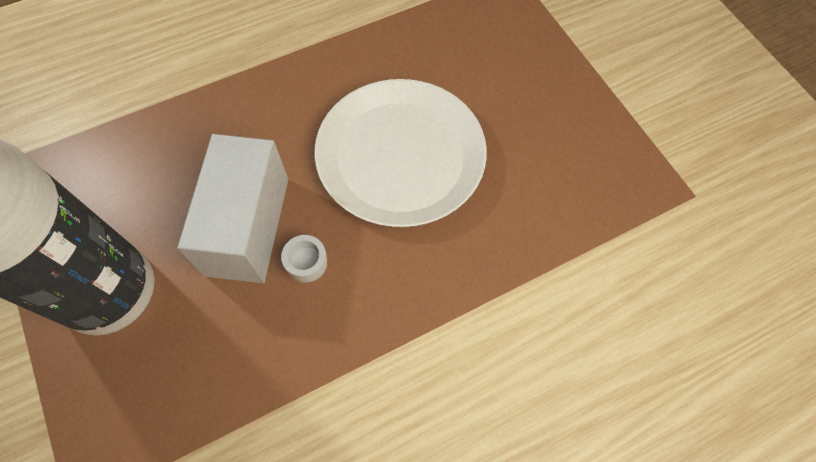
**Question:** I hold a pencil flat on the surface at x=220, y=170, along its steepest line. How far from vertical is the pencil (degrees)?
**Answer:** 90

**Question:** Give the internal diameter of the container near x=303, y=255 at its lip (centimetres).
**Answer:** 2.3

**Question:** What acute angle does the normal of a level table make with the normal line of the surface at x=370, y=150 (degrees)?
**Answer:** 0

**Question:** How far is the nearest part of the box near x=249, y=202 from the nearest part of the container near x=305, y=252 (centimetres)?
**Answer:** 1.2

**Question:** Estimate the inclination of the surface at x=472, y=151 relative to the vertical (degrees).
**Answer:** 57

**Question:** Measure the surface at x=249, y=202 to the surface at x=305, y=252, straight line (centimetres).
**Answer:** 6.4

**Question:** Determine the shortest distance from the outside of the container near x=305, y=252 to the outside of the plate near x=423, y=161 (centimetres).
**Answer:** 3.2

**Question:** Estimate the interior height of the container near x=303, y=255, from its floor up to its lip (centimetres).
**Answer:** 1.3

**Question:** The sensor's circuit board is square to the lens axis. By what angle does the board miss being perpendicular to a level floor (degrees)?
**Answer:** 67

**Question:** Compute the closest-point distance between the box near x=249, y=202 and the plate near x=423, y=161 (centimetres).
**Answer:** 2.4

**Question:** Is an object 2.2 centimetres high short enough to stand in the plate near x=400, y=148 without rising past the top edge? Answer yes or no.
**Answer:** No

